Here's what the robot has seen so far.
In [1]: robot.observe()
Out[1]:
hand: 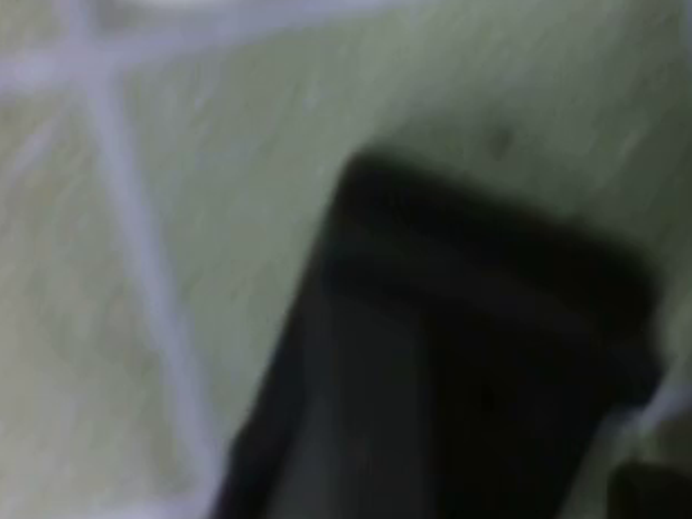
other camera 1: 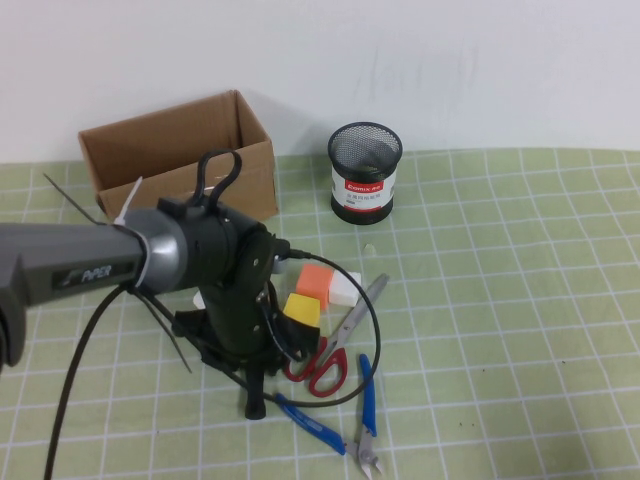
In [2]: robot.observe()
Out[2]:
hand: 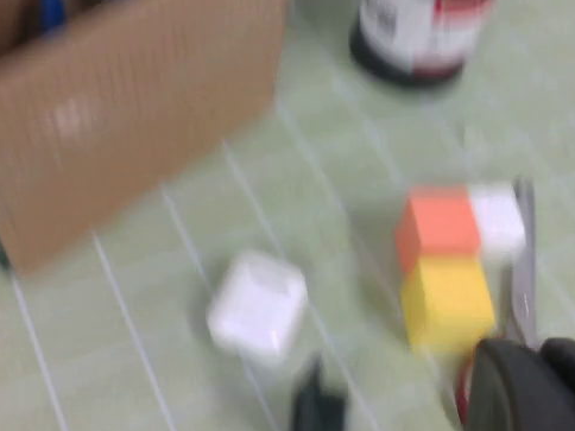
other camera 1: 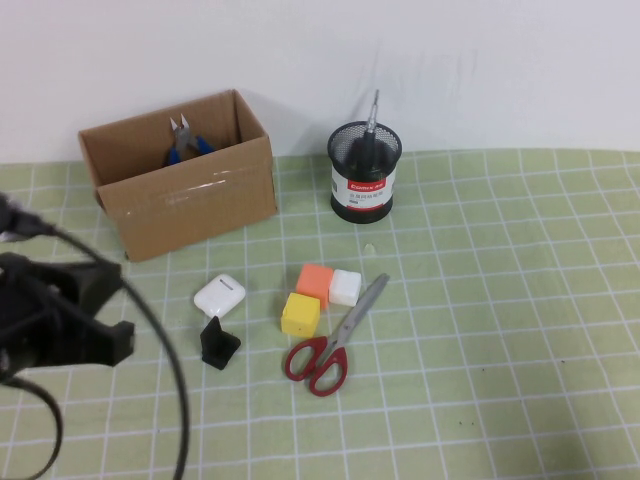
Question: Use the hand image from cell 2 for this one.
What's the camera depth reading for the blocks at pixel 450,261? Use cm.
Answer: 39.4 cm.

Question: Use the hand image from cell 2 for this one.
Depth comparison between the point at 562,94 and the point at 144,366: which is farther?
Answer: The point at 562,94.

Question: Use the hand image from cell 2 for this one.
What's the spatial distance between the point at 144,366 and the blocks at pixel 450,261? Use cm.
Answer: 17.4 cm.

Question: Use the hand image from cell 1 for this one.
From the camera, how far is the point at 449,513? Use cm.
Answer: 10.8 cm.

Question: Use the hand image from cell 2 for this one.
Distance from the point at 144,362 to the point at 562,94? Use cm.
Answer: 35.1 cm.

